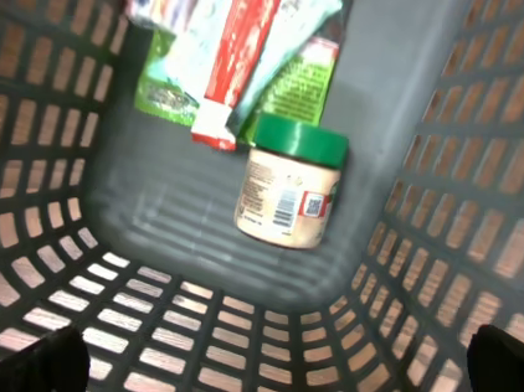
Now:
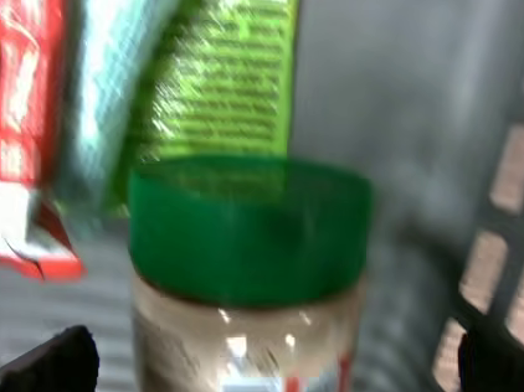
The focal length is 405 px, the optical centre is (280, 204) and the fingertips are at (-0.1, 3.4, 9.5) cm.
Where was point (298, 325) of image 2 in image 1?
[313, 170]
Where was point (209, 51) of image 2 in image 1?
[295, 79]
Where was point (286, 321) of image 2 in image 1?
[309, 168]
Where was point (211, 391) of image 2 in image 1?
[277, 190]
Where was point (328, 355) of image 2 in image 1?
[321, 188]
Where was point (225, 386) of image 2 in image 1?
[282, 189]
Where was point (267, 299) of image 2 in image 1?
[304, 157]
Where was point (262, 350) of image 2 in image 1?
[299, 177]
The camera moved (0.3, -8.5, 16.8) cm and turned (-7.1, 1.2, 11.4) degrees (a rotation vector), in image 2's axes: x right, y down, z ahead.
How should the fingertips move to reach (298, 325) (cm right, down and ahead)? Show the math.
Match in image 1: (313, 170)
Lens distortion: small
Corrected for the turn = (313, 170) rotated by (7.1, -1.2, -11.4) degrees = (293, 114)
Parallax in y = 114 - 325 = -211 px
Pixels from centre = 114 - 204 = -90 px
Depth = (focal length · move down - pixels from centre · move ahead) / parallax = (405 · (-8.5) - (-90) · 16.8) / (-211) = (-3442.5 - (-1512)) / (-211) = -1930.5 / (-211) = 9.1 cm
Right of the camera = (x - centre x) · depth / focal length = (298 - 280) · 9.1 / 405 = 0.4 cm
Down from the camera = (y - centre y) · depth / focal length = (325 - 204) · 9.1 / 405 = 2.7 cm
From the fingertips = (right, down, depth) - fingertips = (0.4, 2.7, 9.1) - (-0.1, 3.4, 9.5) = (0.5, -0.7, -0.4) cm
Would the fingertips close on that exact spot? yes
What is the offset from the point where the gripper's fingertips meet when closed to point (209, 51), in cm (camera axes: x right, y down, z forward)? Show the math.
Match in image 1: (295, 79)
Lens distortion: small
Corrected for the turn = (295, 79) rotated by (7.1, -1.2, -11.4) degrees = (256, 22)
Parallax in x = 256 - 209 = 47 px
Pixels from centre = 256 - 280 = -24 px
Depth = (focal length · move right - pixels from centre · move ahead) / parallax = (405 · 0.3 - (-24) · 16.8) / 47 = (121.5 - (-403.2)) / 47 = 524.7 / 47 = 11.2 cm
Right of the camera = (x - centre x) · depth / focal length = (209 - 280) · 11.2 / 405 = -2.0 cm
Down from the camera = (y - centre y) · depth / focal length = (51 - 204) · 11.2 / 405 = -4.2 cm
From the fingertips = (right, down, depth) - fingertips = (-2.0, -4.2, 11.2) - (-0.1, 3.4, 9.5) = (-1.9, -7.6, 1.7) cm
Would the fingertips close on that exact spot? no
